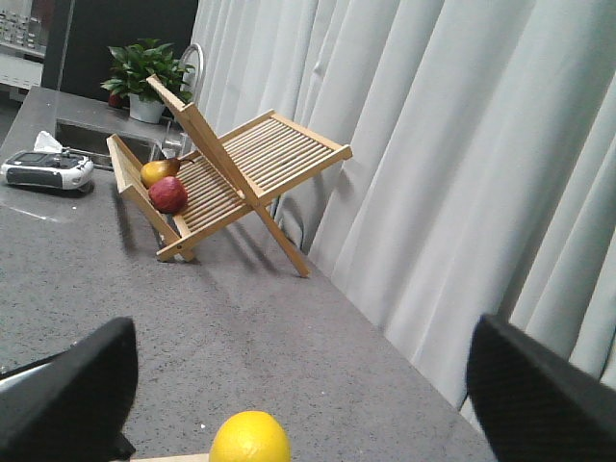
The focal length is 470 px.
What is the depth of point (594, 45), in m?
0.572
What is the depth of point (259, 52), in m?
1.501
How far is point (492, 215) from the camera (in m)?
0.643
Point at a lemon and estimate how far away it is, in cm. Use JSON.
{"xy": [251, 437], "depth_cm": 37.1}
